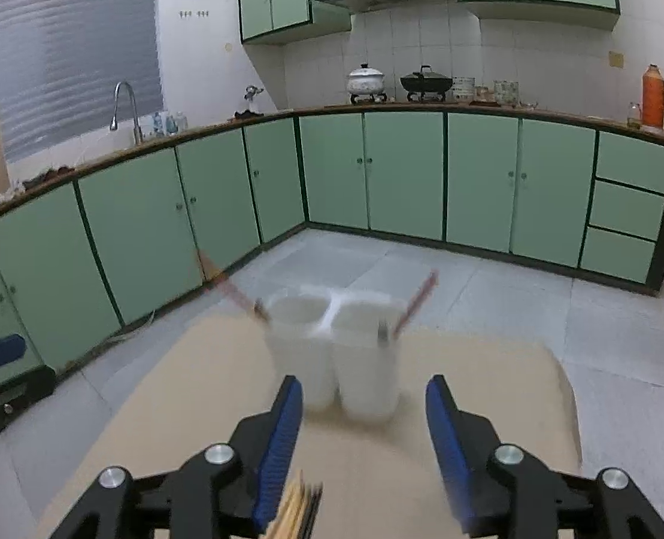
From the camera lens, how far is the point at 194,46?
197.6 centimetres

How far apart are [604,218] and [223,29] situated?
2584mm

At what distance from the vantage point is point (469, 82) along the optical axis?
1.582m

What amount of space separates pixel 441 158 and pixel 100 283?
169.3 cm

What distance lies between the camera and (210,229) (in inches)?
70.16

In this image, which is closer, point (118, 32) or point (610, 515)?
point (610, 515)

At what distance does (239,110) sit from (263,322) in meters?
2.416

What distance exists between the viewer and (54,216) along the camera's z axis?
1135 millimetres

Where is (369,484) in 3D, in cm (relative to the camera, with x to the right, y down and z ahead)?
(3.3, 21.1, 31.7)

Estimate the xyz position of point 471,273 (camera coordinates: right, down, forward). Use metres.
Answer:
(0.675, 0.014, 1.701)

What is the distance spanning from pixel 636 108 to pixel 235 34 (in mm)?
2501

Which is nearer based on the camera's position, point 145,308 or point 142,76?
point 145,308

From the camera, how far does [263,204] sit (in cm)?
208.1

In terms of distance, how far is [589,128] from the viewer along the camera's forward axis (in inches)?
48.36

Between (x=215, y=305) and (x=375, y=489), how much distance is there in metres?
1.492

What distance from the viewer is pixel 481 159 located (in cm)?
161.0

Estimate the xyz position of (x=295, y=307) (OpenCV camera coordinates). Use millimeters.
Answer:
(-42, 43, 420)

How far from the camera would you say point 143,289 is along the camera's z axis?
1536mm

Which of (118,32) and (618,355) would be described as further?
(118,32)

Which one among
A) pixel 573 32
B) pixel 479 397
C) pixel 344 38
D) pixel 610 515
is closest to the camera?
pixel 610 515

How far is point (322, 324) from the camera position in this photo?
0.367 meters

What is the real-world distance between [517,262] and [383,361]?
64.81 inches

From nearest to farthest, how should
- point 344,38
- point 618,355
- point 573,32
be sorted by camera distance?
point 618,355, point 573,32, point 344,38
